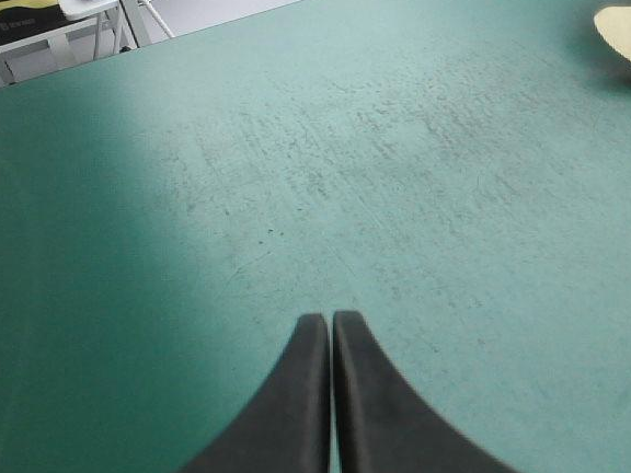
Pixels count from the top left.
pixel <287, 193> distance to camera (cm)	43.7
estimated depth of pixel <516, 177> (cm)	40.9
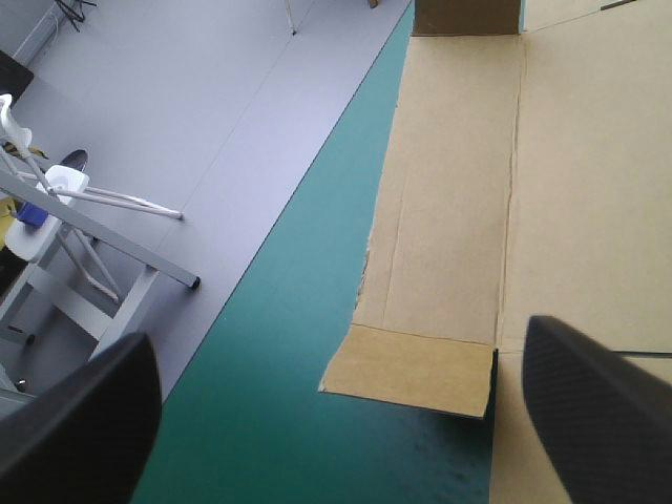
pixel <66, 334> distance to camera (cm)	216.3
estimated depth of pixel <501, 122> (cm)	42.2
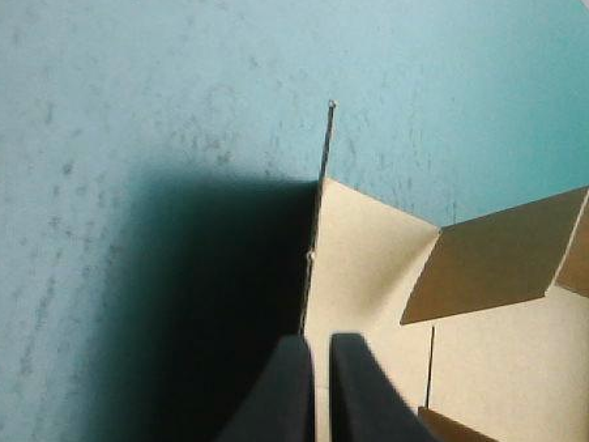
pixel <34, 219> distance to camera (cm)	24.2
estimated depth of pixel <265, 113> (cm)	32.4
